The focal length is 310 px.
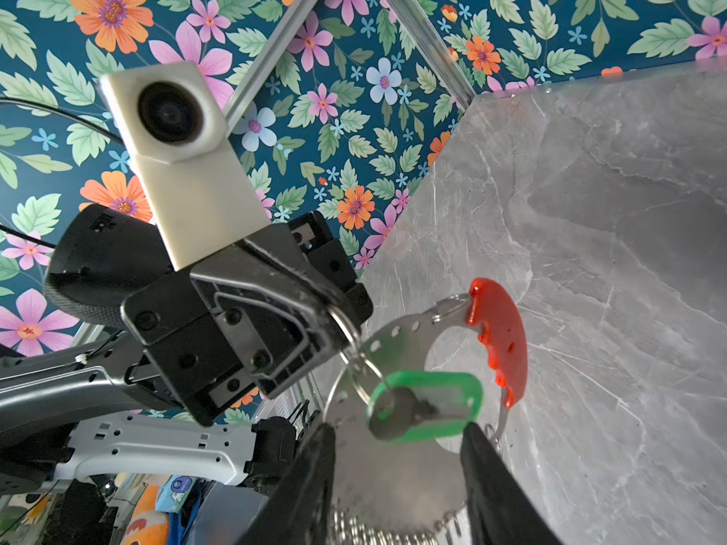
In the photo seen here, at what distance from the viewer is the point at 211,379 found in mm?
151

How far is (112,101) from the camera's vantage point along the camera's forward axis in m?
0.121

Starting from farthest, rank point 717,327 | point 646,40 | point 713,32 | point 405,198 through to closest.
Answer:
1. point 405,198
2. point 646,40
3. point 713,32
4. point 717,327

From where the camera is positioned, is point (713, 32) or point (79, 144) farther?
point (79, 144)

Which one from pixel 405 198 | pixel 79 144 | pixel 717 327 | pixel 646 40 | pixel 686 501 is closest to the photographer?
pixel 686 501

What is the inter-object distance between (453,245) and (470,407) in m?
0.460

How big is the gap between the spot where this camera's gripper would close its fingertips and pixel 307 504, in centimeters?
3.2

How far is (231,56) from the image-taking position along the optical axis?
0.580 m

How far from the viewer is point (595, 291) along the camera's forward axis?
1.082 ft

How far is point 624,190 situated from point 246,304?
44.7 centimetres

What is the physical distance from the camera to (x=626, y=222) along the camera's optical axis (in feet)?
1.096

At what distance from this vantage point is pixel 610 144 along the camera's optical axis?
0.388 meters

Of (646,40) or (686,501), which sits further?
(646,40)

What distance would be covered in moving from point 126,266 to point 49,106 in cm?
53.3

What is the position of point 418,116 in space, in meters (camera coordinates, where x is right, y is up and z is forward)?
(0.142, 0.367, 0.747)

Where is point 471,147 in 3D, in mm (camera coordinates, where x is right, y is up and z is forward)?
(233, 250, 627)

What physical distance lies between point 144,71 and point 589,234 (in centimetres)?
44.1

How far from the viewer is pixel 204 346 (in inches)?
5.78

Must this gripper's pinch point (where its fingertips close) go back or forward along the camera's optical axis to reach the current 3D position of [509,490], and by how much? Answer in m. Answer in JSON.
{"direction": "back", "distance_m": 0.030}

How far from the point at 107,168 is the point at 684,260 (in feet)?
2.743

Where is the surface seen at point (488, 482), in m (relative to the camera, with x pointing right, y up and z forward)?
(0.029, -0.045, 0.068)

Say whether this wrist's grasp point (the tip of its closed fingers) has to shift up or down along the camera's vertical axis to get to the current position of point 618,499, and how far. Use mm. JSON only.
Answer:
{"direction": "down", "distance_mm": 139}

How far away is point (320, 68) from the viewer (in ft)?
2.087

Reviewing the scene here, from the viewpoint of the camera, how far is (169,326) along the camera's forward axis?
138mm

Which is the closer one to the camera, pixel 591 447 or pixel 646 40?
pixel 591 447

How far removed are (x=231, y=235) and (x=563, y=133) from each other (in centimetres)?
52.5

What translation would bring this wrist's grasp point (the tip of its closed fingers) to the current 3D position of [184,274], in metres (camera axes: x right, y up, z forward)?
(-0.085, 0.047, 0.044)
